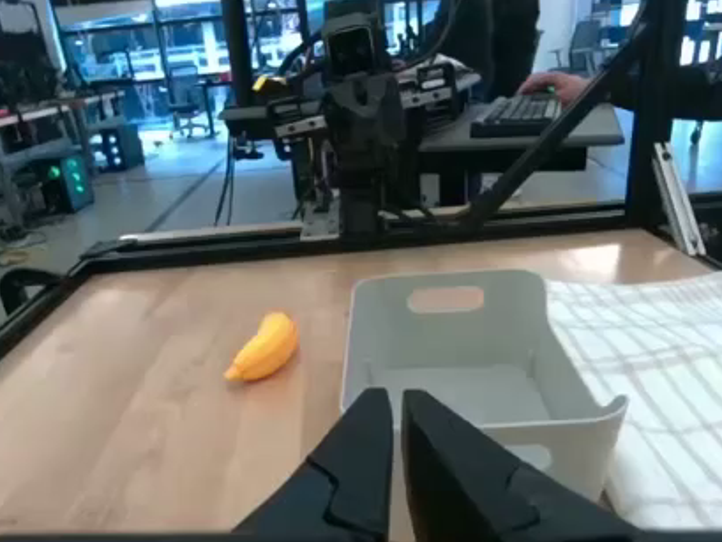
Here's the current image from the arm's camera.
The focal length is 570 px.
Which way is the banana from the gripper, left or right?
(a) left (b) right

a

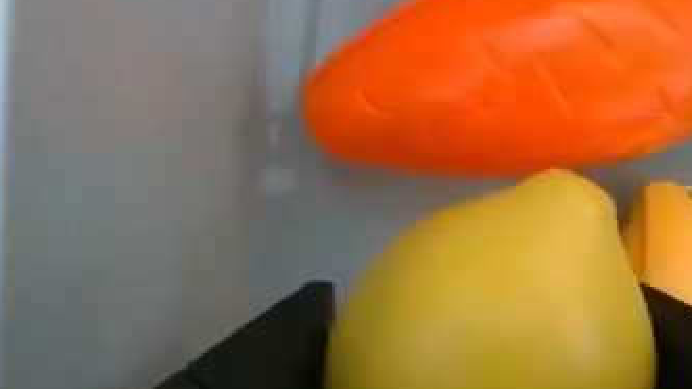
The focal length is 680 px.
Which way is the carrot from the gripper, left or right?
(a) left (b) right

b

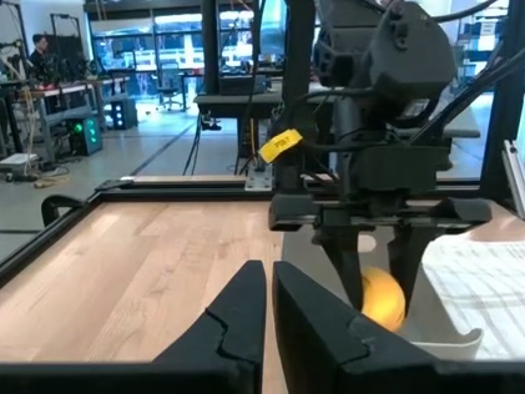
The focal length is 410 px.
Which way is the banana from the gripper, left or right?
(a) left (b) right

b

